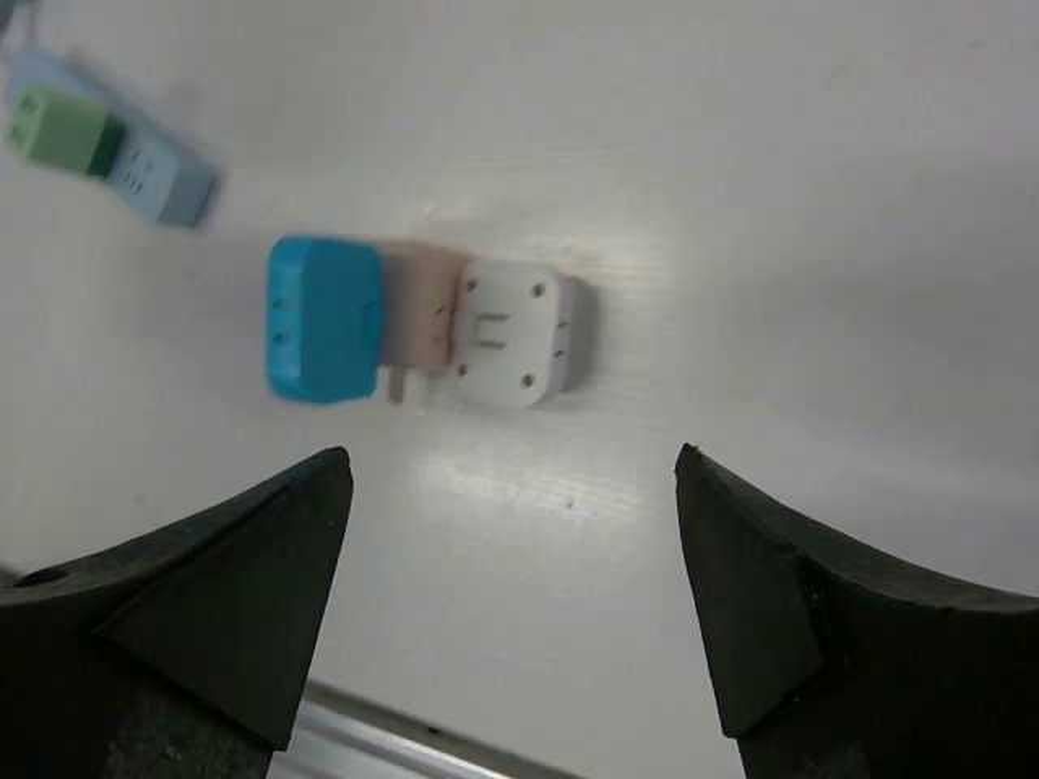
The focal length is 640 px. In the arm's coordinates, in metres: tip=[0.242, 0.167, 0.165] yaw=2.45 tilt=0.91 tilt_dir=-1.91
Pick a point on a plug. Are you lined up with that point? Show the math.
Plug: at (513, 315)
Spot straight below the gripper: (665, 414)
Gap right in the picture ≈ -0.060 m
Gap up in the picture ≈ 0.045 m
Picture right, in the arm's axes = (cos(yaw), sin(yaw)) = (cos(2.45), sin(2.45)) = (-0.770, 0.638)
Picture up, in the arm's axes = (-sin(yaw), cos(yaw)) = (-0.638, -0.770)
Move = gap right * picture right + gap up * picture up = -0.060 * (-0.770, 0.638) + 0.045 * (-0.638, -0.770) = (0.017, -0.073) m
Goal = tip + move = (0.242, 0.167) + (0.017, -0.073) = (0.259, 0.094) m
Length of the move = sqrt(0.017^2 + (-0.073)^2) = 0.075 m
Lined up (within 0.02 m)? 0.075 >= 0.02, so no
